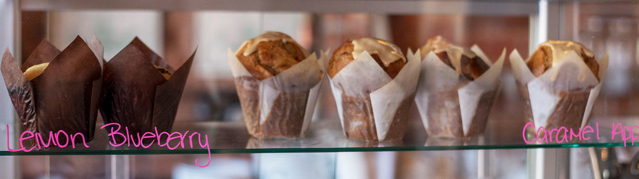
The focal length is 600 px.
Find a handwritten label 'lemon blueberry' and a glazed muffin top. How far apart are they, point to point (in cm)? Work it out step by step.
Handwritten label 'lemon blueberry': pixel (112, 134), depth: about 56.2 cm
Glazed muffin top: pixel (374, 49), depth: about 56.2 cm
Difference in the image plane: about 25.7 cm
Depth difference = 56.2 - 56.2 = 0.0 cm
Straight-line distance = sqrt(difference in the image plane^2 + depth difference^2) = sqrt(25.7^2 + 0.0^2) = 25.7 cm
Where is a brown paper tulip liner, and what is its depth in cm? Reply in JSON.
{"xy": [142, 90], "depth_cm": 54.5}
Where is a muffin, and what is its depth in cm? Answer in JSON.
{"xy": [276, 85], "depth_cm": 57.7}
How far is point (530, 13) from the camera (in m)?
0.741
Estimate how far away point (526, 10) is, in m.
0.741
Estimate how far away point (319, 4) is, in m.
0.717
